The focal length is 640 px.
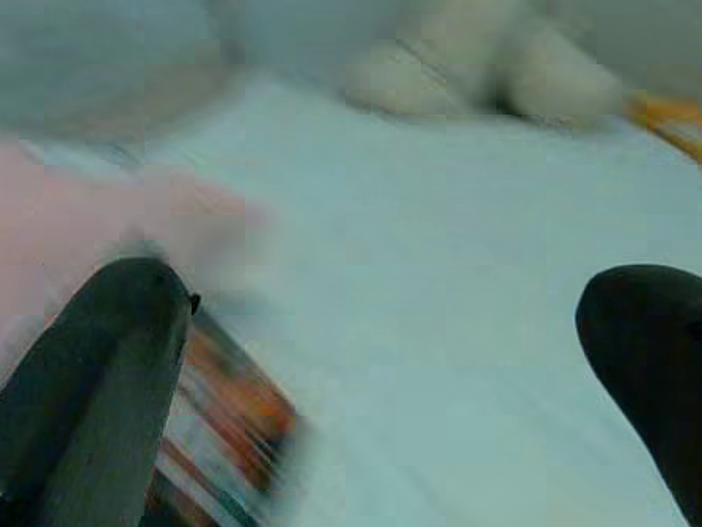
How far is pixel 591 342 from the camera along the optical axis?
4.08 inches

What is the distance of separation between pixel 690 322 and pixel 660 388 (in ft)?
0.039

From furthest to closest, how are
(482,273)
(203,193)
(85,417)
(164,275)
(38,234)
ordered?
(482,273) → (203,193) → (38,234) → (164,275) → (85,417)

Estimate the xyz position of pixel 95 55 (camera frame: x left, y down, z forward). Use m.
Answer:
(0.316, -0.256, 0.775)

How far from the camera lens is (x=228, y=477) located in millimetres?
305

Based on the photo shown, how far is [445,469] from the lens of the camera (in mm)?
374

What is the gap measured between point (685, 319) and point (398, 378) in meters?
0.376

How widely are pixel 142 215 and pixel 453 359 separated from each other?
254 millimetres

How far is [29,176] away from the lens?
329 mm

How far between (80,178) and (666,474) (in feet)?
1.066

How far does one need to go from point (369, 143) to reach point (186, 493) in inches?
29.43

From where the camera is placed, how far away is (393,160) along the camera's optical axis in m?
0.901

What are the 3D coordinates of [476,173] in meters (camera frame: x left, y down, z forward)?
(-0.172, -0.124, 0.882)

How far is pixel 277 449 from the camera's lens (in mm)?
350

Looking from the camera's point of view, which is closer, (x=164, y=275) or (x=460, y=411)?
(x=164, y=275)

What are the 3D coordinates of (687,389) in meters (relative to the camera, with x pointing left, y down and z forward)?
(-0.042, 0.016, 0.081)

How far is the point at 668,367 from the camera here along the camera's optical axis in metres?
0.084

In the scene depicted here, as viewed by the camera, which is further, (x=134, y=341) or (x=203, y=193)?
(x=203, y=193)

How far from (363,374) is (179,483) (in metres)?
0.189

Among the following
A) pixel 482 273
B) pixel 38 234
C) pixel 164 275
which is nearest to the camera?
pixel 164 275

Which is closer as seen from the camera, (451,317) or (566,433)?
(566,433)

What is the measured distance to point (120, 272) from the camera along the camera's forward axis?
90 millimetres

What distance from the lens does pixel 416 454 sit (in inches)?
15.05
